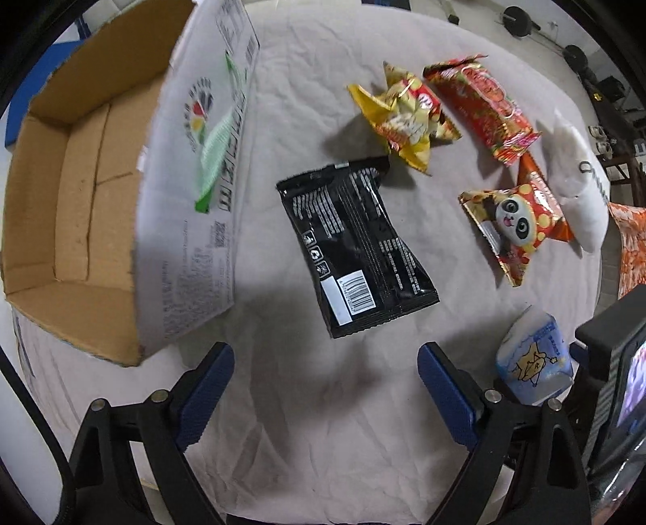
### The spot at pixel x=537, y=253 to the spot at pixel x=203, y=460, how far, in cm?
About 49.4cm apart.

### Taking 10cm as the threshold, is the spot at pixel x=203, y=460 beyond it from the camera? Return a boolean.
true

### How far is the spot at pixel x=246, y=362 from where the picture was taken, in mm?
Roughly 220mm.

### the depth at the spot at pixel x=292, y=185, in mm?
About 199mm.

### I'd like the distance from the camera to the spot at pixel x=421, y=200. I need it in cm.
Approximately 20.1cm.

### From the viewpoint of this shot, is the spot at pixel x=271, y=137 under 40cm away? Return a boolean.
true

